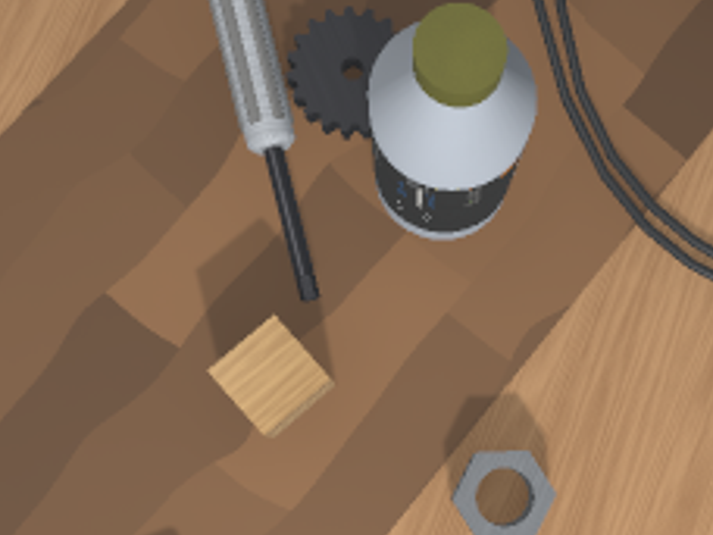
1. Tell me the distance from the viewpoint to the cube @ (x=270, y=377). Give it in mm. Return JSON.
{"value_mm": 435}
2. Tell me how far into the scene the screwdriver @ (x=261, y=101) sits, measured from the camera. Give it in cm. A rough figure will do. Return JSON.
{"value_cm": 47}
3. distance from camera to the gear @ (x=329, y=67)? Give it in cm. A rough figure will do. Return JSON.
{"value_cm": 48}
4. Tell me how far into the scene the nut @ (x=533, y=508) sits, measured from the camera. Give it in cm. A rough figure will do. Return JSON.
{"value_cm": 43}
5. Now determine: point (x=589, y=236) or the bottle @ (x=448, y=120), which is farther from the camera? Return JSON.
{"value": "point (x=589, y=236)"}
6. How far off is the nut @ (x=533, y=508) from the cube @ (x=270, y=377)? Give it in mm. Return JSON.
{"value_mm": 123}
